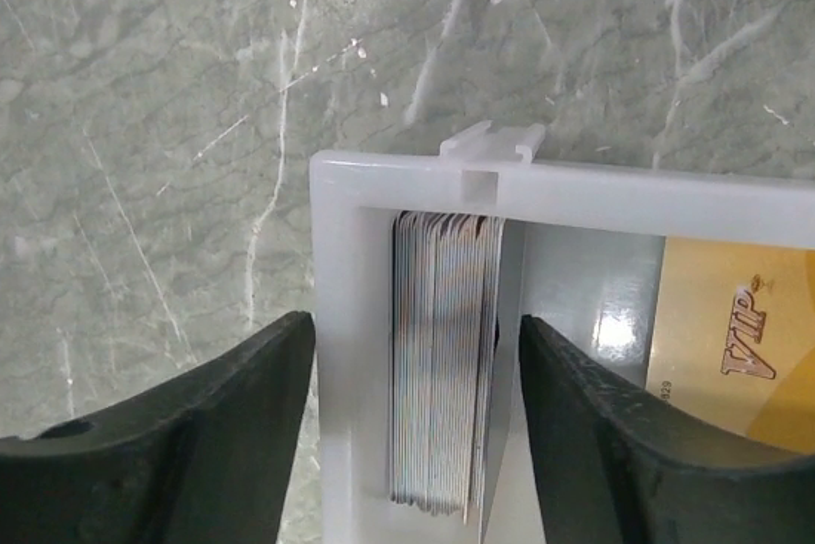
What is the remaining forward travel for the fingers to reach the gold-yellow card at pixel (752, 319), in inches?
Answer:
0.6 in along the approach axis.
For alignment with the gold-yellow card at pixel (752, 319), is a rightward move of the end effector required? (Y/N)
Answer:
Y
